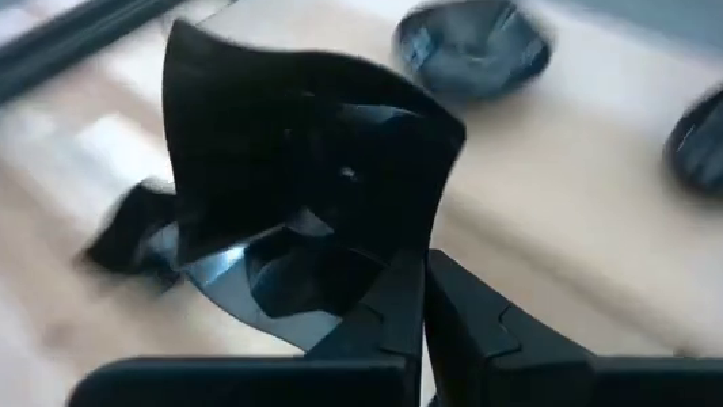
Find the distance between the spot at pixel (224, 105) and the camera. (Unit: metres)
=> about 0.124 m
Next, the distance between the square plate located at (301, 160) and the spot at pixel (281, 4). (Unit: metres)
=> about 0.280 m
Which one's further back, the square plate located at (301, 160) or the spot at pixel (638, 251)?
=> the spot at pixel (638, 251)
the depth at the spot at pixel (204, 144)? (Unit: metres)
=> about 0.130 m
